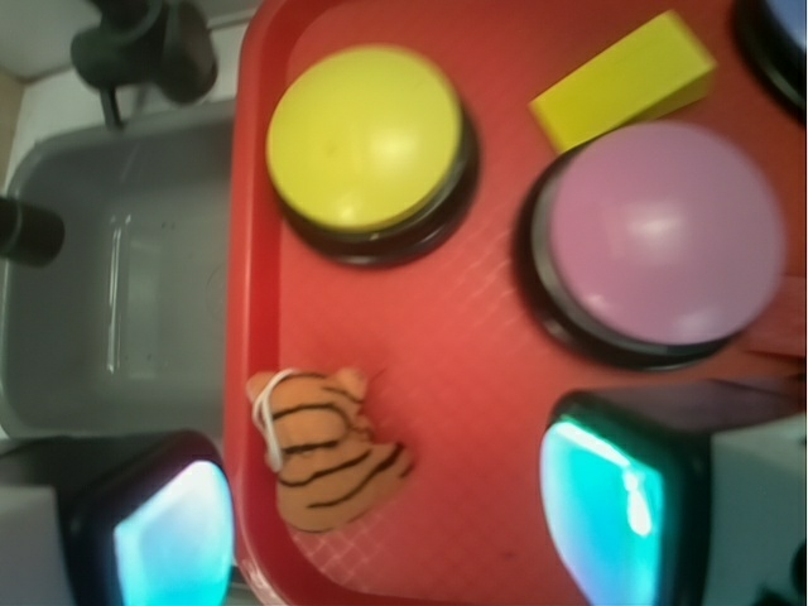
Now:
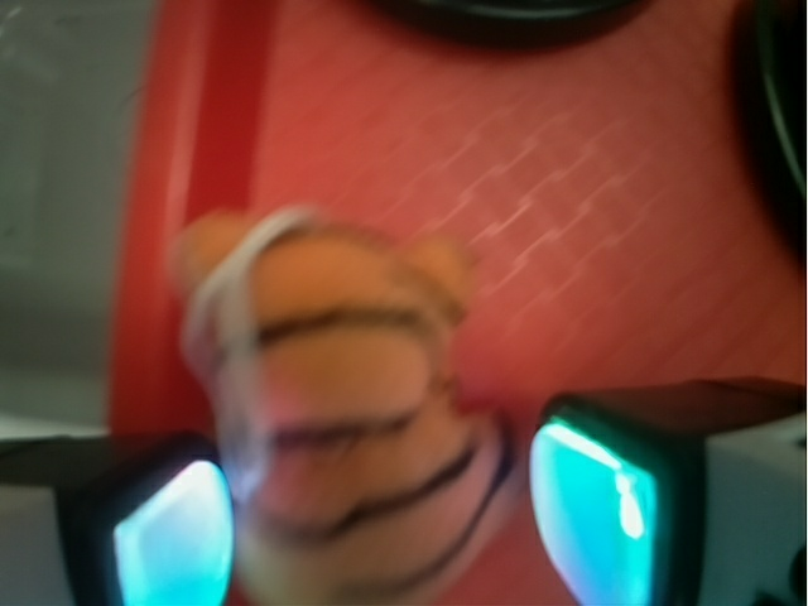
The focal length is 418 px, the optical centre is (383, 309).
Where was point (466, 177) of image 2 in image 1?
[374, 330]
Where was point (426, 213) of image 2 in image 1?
[357, 350]
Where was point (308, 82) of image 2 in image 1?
[299, 294]
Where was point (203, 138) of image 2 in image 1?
[255, 333]
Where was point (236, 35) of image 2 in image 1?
[265, 283]
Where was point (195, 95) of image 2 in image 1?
[250, 316]
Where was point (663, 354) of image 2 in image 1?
[481, 406]
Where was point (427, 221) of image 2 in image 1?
[358, 353]
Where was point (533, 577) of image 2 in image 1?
[430, 530]
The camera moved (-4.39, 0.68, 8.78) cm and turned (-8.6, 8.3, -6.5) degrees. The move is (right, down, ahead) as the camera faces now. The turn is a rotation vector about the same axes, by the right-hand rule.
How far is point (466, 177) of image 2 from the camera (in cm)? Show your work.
Same point in image 1: (374, 330)
Lens distortion: small
With the camera's turn undone = (374, 330) rotated by (8.6, -8.3, 6.5) degrees = (314, 262)
Shift in x = 314 - 466 = -152 px
Pixels from centre = 314 - 383 = -69 px
Depth = (focal length × move right - pixels from centre × move ahead) / shift = (418 × (-4.39) - (-69) × 8.78) / (-152) = (-1835.02 - (-605.82)) / (-152) = -1229.2 / (-152) = 8.1 cm
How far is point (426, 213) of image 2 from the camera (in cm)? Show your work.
Same point in image 1: (357, 350)
Lens distortion: small
With the camera's turn undone = (357, 350) rotated by (8.6, -8.3, 6.5) degrees = (294, 281)
Shift in x = 294 - 426 = -132 px
Pixels from centre = 294 - 383 = -89 px
Depth = (focal length × move right - pixels from centre × move ahead) / shift = (418 × (-4.39) - (-89) × 8.78) / (-132) = (-1835.02 - (-781.42)) / (-132) = -1053.6 / (-132) = 8.0 cm
